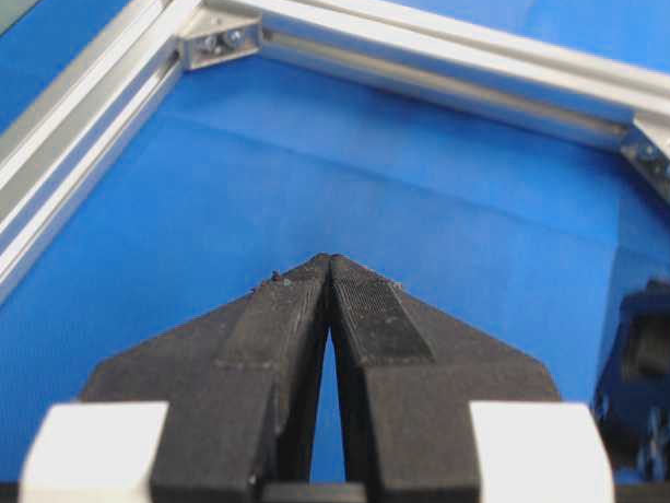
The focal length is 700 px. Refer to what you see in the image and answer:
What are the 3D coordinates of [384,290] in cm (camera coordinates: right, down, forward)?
(0.8, 0.7, 11.9)

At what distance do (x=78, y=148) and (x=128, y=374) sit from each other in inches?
8.61

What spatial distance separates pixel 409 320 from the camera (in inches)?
3.85

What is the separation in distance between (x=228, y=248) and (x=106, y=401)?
204mm

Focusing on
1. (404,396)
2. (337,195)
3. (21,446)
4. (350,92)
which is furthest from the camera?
(350,92)

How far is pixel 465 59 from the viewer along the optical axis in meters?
0.311

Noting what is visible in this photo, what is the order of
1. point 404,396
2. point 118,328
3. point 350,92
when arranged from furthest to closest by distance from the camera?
1. point 350,92
2. point 118,328
3. point 404,396

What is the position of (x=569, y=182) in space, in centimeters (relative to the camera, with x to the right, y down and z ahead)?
(10.3, -3.0, 30.7)

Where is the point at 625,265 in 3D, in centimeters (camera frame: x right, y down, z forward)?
(11.6, 0.5, 28.0)

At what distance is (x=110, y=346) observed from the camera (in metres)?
0.243

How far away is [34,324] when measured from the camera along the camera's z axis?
0.246m

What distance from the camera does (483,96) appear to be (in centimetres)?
32.1

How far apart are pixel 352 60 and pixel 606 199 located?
5.20 inches

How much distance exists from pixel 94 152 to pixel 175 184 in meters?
0.035

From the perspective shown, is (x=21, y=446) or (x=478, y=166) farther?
(x=478, y=166)

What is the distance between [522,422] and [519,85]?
269 millimetres

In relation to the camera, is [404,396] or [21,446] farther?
[21,446]

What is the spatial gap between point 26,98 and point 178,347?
279mm

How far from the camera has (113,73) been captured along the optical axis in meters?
0.296

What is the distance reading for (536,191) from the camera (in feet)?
0.991

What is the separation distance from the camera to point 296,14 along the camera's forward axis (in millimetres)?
323

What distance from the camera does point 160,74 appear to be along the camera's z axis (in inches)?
12.57
